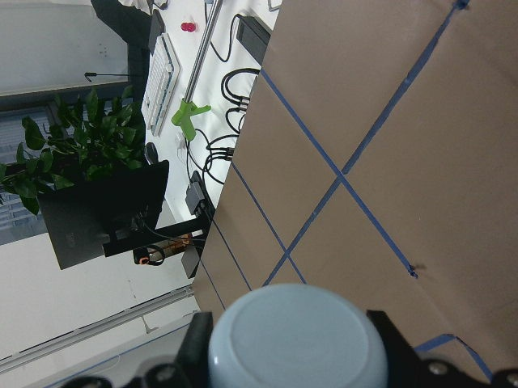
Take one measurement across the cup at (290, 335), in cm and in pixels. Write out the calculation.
Real span ≈ 5.6 cm
Endpoints: (210, 335), (380, 335)
Apparent span = 380 − 210 = 170 px
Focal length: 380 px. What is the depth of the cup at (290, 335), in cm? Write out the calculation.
Depth = focal length × real span / apparent span = 380 × 5.6 / 170 = 12.5 cm
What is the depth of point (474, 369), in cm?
43.1
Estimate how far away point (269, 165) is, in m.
0.69
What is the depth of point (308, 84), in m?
0.54
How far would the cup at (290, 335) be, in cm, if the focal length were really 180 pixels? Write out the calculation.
Depth = focal length × real span / apparent span = 180 × 5.6 / 170 = 5.9 cm
